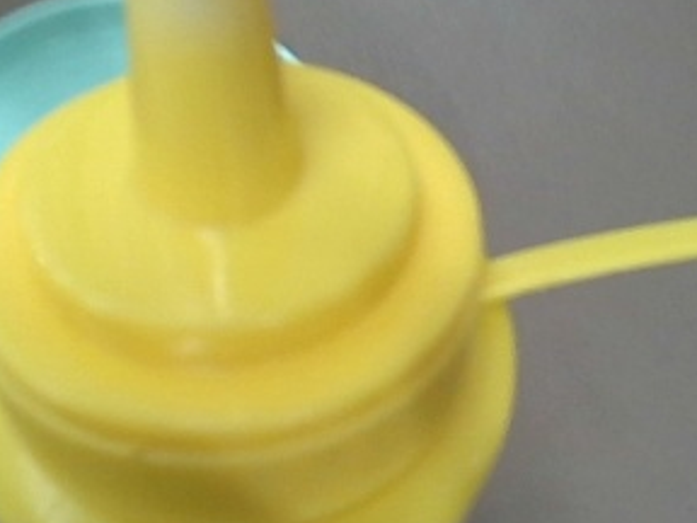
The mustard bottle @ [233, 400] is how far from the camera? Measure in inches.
3.0 inches

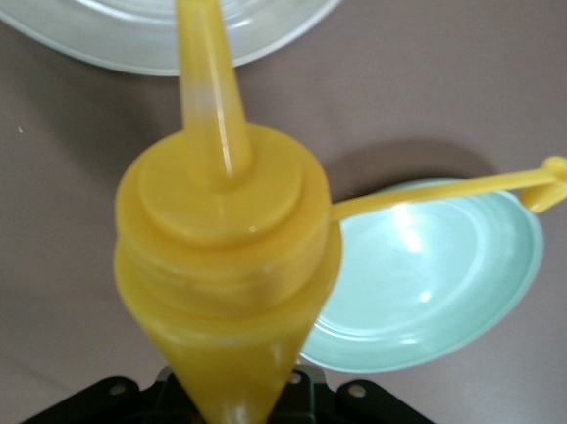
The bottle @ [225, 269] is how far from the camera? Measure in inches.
2.7 inches

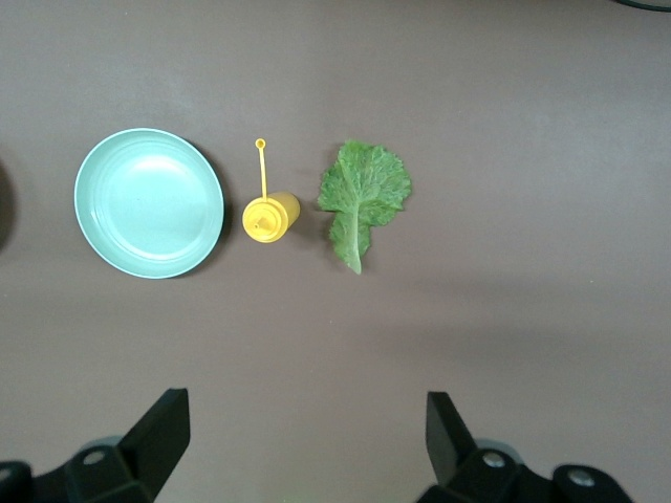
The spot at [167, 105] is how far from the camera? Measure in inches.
21.0 inches

